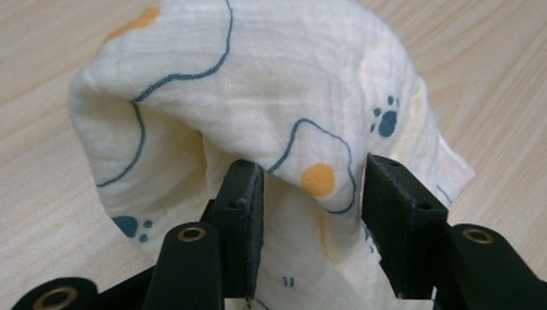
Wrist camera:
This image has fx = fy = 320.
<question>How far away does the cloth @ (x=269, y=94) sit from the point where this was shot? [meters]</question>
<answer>It's about 0.091 meters away.</answer>
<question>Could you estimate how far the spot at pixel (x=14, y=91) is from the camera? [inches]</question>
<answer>Roughly 5.8 inches from the viewpoint.</answer>
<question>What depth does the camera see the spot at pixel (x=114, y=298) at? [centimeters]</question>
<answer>It's 6.2 centimeters away.</answer>
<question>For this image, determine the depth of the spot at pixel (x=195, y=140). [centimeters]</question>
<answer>10.6 centimeters from the camera.</answer>
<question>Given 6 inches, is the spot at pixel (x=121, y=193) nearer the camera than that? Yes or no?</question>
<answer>Yes.</answer>
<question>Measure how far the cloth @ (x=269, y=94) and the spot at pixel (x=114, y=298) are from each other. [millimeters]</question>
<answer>Estimated: 61 millimeters.</answer>
